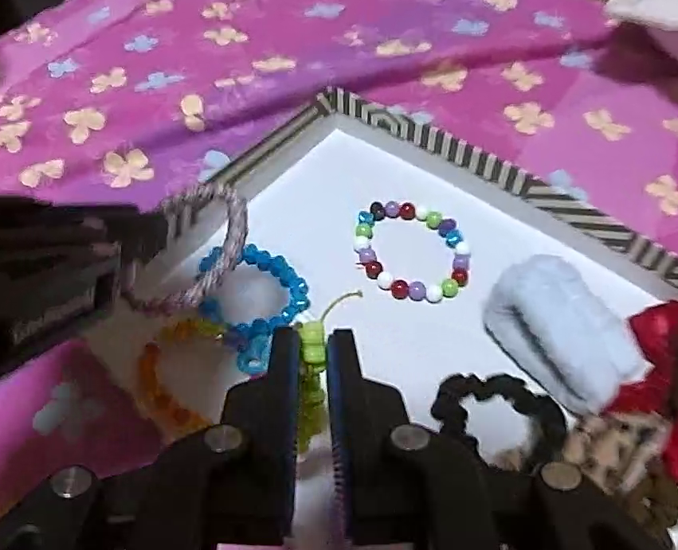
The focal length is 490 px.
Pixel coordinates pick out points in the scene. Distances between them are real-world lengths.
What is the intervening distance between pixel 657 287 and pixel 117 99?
436 millimetres

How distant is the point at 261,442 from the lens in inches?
3.35

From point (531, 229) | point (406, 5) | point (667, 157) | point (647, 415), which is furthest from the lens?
point (406, 5)

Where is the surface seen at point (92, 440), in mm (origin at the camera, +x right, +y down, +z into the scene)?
(-123, 89, 218)

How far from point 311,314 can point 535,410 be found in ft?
0.411

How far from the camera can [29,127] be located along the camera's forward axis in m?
0.344

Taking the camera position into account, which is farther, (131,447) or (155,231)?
(131,447)

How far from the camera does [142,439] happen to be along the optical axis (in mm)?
220

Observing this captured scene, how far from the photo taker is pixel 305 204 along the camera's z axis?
30.3 cm

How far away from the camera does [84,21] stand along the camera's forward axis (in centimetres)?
49.3

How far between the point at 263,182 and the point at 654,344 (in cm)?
25.7

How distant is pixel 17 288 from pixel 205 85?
324 millimetres

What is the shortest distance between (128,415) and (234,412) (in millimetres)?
166

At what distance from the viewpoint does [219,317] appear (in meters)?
0.255

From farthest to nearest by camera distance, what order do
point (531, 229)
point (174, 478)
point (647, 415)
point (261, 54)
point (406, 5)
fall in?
1. point (406, 5)
2. point (261, 54)
3. point (531, 229)
4. point (647, 415)
5. point (174, 478)

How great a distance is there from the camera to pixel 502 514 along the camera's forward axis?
0.230ft

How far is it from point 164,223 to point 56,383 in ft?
0.400

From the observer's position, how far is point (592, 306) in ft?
0.703

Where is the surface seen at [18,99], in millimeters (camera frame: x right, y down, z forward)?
(-327, -172, 397)

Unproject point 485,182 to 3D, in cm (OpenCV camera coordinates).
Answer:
(9.1, -5.5, 28.8)

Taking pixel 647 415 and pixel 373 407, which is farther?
pixel 647 415

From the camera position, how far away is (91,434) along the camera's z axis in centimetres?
21.9
